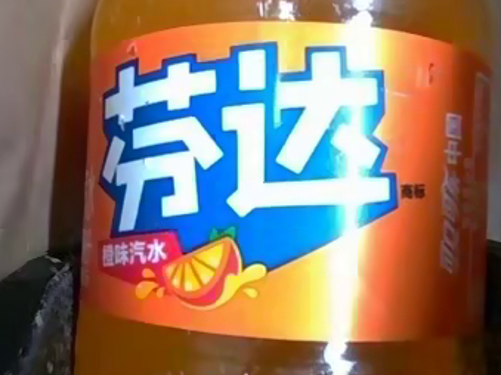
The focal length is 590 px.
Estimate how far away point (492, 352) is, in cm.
8.3
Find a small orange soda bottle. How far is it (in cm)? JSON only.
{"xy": [280, 359], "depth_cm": 7.0}
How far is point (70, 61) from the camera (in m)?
0.10
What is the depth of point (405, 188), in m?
0.07
